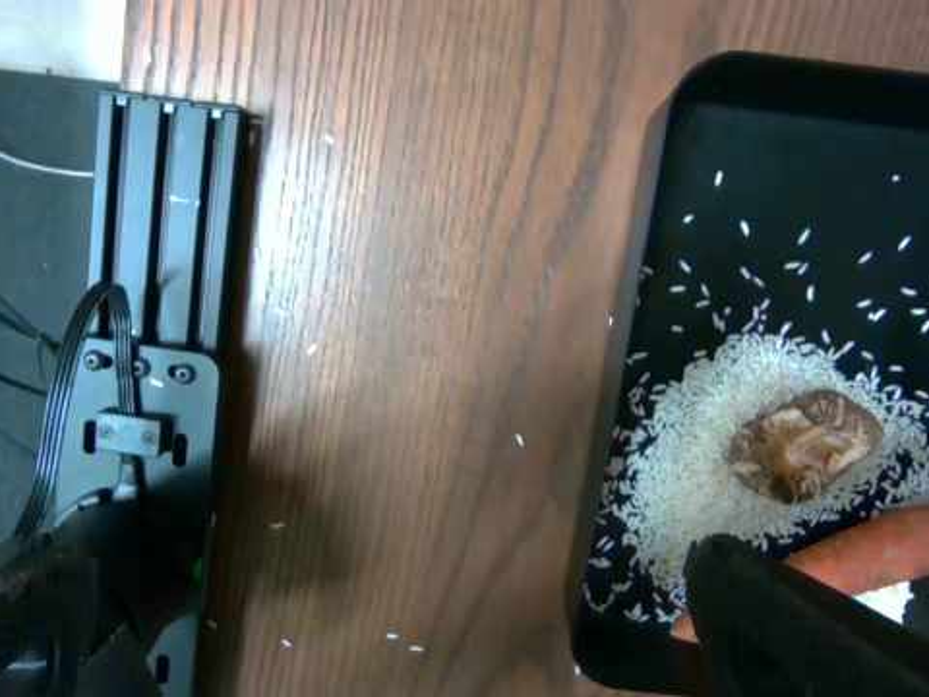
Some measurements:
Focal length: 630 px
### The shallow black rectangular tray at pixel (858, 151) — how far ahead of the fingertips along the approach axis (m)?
Looks like 0.21 m.

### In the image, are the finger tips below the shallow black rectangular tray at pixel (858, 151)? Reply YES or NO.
YES.

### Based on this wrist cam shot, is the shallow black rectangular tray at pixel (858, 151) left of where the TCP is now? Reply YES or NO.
NO.

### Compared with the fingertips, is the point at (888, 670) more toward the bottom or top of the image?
The point at (888, 670) is nearer the bottom of the image than the fingertips.

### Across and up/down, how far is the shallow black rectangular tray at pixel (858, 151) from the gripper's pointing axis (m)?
The gripper should go 0.20 m to the right and 0.03 m up.

